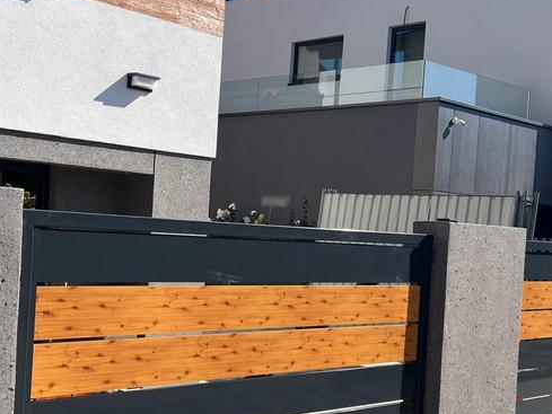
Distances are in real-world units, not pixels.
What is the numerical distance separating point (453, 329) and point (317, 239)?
133 cm

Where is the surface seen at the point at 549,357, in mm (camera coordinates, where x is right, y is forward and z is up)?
(2135, 7045, -1177)

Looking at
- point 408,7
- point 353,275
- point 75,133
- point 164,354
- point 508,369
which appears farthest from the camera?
point 408,7

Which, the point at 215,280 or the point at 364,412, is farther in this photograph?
the point at 364,412

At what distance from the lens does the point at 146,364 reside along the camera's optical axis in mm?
4106

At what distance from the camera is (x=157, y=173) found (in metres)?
9.22

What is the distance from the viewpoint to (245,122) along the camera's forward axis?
17.8 metres

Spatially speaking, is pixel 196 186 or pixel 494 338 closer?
pixel 494 338

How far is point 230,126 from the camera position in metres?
18.1

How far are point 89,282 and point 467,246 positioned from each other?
2.81m

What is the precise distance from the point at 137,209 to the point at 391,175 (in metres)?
6.69

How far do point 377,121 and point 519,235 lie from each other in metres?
9.34

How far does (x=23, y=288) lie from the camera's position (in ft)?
11.9

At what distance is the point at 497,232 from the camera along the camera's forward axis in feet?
19.9

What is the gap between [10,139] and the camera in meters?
8.01

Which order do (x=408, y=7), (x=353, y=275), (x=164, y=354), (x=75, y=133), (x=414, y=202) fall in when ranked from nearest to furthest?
(x=164, y=354)
(x=353, y=275)
(x=75, y=133)
(x=414, y=202)
(x=408, y=7)

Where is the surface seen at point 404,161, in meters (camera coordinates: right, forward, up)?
(2.11, 14.90, 0.74)

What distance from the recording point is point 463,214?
976cm

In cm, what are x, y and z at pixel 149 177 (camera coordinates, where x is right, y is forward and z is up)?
(-131, 927, 30)

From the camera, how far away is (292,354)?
15.8 feet

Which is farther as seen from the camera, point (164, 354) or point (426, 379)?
point (426, 379)

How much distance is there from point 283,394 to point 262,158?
1279 centimetres

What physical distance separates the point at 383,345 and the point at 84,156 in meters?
4.25
